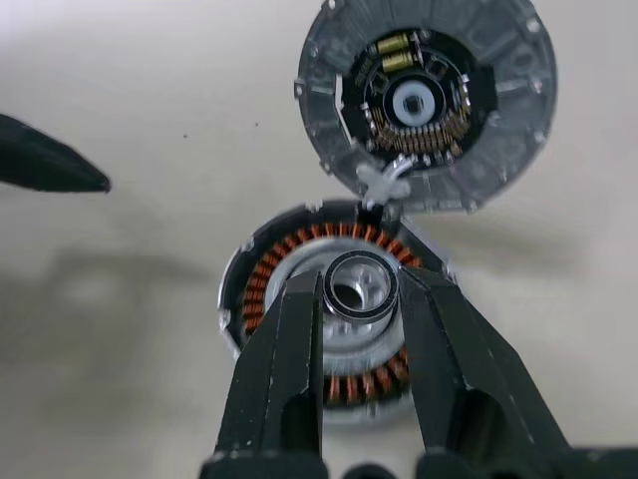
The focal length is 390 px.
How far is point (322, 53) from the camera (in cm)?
12.9
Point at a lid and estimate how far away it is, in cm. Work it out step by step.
Position in the image: (426, 97)
Opposite edges: (300, 105), (553, 105)
Span in the image = 553 - 300 = 253 px
Physical span: about 8.2 cm
Distance from the camera = focal length * physical span / span in the image = 390 * 8.2 / 253 = 12.6 cm
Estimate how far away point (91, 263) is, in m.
0.186
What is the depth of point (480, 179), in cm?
13.6
